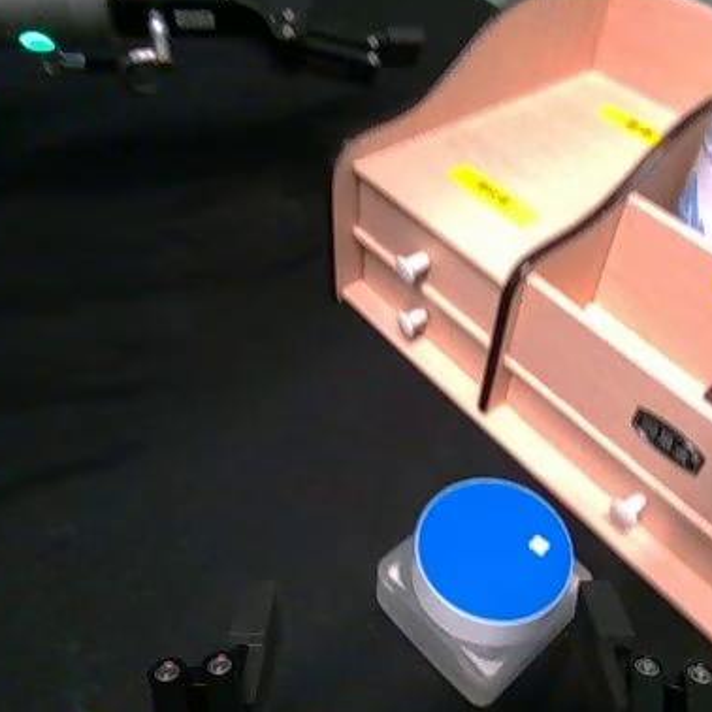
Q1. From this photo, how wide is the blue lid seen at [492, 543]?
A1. about 5.3 cm

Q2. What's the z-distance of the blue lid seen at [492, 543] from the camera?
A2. about 25.2 cm

